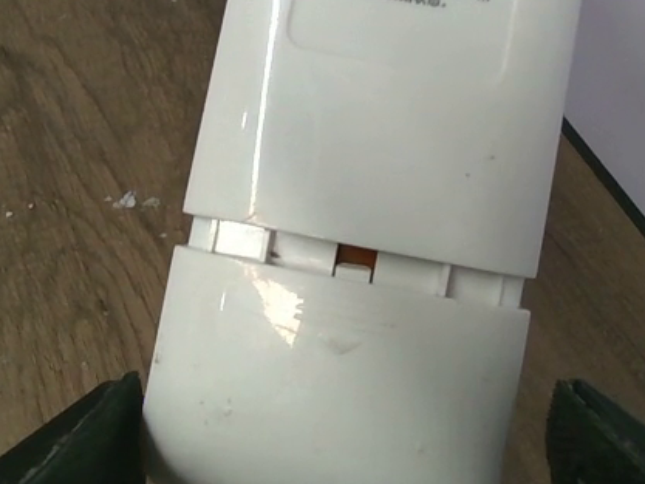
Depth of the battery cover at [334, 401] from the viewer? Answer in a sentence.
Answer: Measured from the camera, the battery cover at [334, 401] is 8 cm away.
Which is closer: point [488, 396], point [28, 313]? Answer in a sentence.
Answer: Of point [488, 396] and point [28, 313], the lower depth value goes to point [488, 396].
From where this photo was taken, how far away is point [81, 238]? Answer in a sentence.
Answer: Point [81, 238] lies at roughly 35 cm from the camera.
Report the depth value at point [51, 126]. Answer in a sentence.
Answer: The distance from the camera to point [51, 126] is 39 cm.
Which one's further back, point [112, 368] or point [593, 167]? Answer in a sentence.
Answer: Of point [112, 368] and point [593, 167], the one farther from the camera is point [593, 167].
